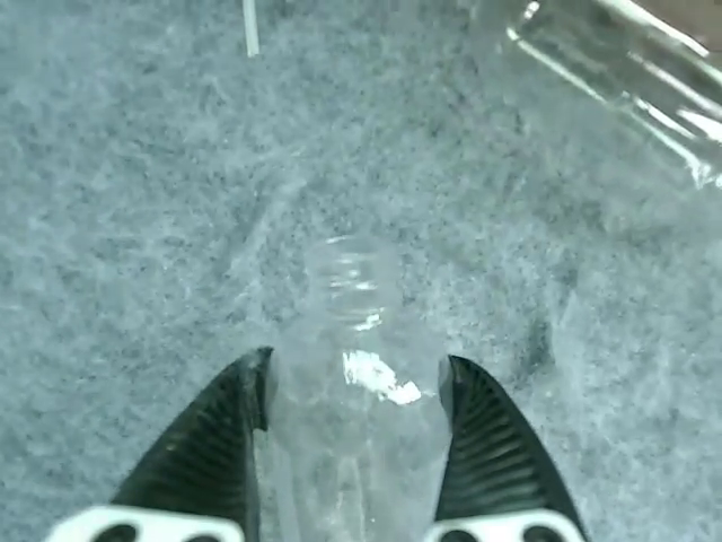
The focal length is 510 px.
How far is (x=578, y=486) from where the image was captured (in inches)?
6.01

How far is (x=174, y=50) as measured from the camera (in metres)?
0.144

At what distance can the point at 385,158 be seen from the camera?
0.148m

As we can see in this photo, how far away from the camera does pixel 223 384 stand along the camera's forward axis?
0.107 m

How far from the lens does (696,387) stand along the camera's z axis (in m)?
0.155

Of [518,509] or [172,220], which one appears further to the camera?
[172,220]

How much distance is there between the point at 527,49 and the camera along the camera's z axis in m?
0.150

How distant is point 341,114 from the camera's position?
0.483 ft

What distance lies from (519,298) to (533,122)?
2.05 inches

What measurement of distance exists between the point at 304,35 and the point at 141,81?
47 millimetres

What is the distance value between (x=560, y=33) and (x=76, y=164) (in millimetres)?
144

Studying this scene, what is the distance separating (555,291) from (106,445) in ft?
0.447

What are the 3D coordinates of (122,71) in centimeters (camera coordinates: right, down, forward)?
(-7.0, -5.6, 14.3)

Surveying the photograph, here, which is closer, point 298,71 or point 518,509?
point 518,509

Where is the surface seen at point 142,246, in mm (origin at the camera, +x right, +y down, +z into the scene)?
(-65, -7, 144)

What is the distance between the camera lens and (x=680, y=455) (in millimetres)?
155

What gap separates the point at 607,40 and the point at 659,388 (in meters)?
0.105

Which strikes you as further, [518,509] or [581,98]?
[581,98]

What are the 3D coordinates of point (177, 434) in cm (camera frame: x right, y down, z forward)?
(-3.4, 2.9, 9.0)

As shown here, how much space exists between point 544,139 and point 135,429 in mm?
144

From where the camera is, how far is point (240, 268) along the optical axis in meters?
0.146
